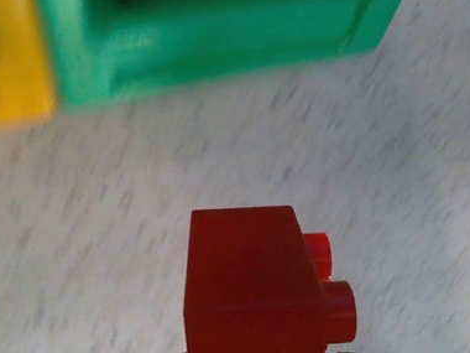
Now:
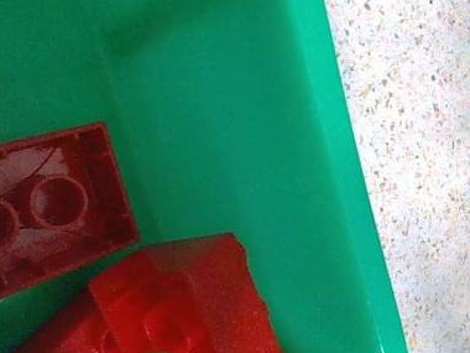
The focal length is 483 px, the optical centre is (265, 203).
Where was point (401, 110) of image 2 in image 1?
out of view
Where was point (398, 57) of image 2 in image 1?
out of view
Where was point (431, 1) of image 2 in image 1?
out of view
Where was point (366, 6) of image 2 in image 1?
out of view
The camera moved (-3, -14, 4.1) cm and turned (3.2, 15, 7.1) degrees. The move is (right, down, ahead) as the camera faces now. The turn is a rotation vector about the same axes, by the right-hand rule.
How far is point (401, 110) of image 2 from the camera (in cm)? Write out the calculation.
Same point in image 1: out of view, so can't triangulate
Depth ≈ 23.6 cm
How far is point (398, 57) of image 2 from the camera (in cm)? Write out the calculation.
Same point in image 1: out of view, so can't triangulate
Depth ≈ 23.5 cm
